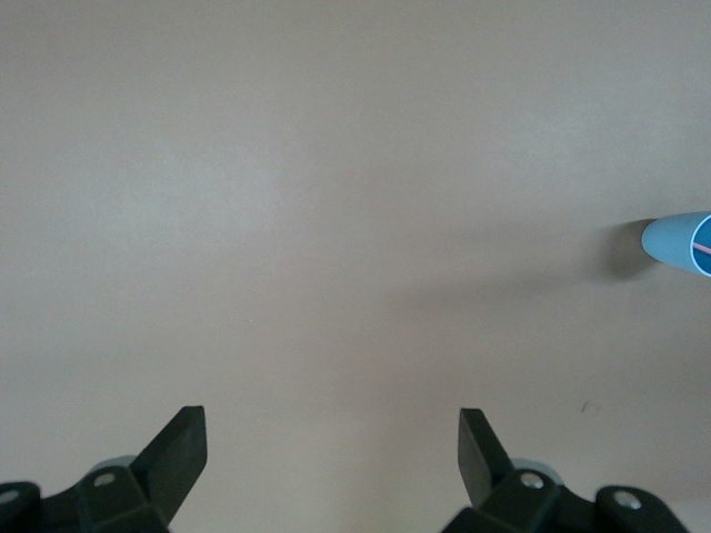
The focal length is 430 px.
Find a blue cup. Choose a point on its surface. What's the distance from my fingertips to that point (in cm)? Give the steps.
Where the fingertips would meet: pixel (331, 434), depth ≈ 16.4 cm
Blue cup: pixel (678, 241), depth ≈ 50.3 cm
Ahead = object depth - fingertip depth = 50.3 - 16.4 = 33.9 cm
Right of the fingertips ≈ 38.7 cm
Down from the fingertips ≈ -9.7 cm
Total distance = √(ahead² + right² + down²) = √(33.9² + 38.7² + (-9.7)²) = 52.4 cm
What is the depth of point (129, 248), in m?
0.58
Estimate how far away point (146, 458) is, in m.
0.12
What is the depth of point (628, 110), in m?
0.56
